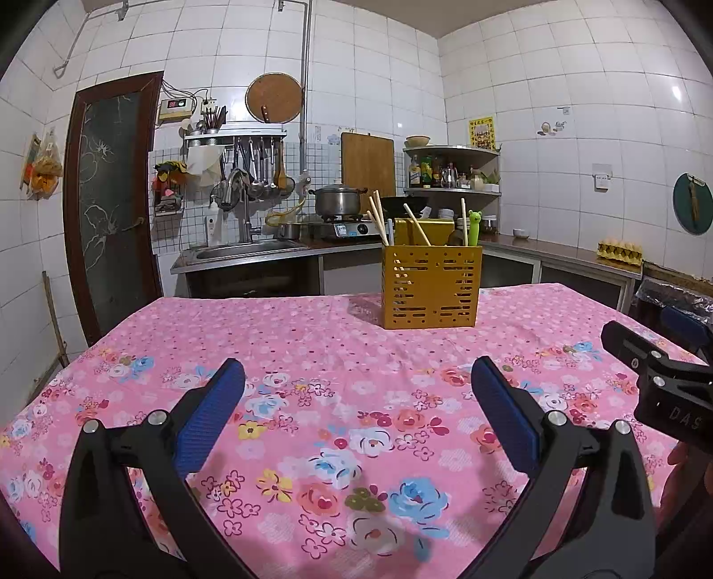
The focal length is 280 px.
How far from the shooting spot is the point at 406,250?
15.26 inches

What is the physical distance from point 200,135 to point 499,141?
2029mm

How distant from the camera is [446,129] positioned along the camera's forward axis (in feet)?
6.79

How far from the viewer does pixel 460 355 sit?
0.33m

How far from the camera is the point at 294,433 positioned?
0.696 feet

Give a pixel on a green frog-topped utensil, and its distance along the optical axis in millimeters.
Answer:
(474,227), 395 millimeters

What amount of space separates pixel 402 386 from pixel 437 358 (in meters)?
0.07

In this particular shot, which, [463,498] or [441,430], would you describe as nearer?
[463,498]

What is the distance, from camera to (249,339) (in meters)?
0.38

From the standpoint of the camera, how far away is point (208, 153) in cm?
114.5

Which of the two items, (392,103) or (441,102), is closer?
(392,103)

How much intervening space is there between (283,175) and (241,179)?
0.29 metres

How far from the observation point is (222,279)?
103.2cm

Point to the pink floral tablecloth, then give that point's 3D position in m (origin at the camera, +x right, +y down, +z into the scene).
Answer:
[312, 347], at (-0.059, 0.078, 0.363)

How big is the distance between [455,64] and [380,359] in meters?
2.68

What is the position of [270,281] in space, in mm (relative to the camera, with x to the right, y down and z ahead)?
(-369, -34, 1147)

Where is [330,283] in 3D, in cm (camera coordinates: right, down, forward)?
(-11.6, -2.8, 124.7)

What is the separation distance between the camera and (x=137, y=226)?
3.781 ft

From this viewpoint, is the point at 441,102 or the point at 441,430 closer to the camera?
the point at 441,430
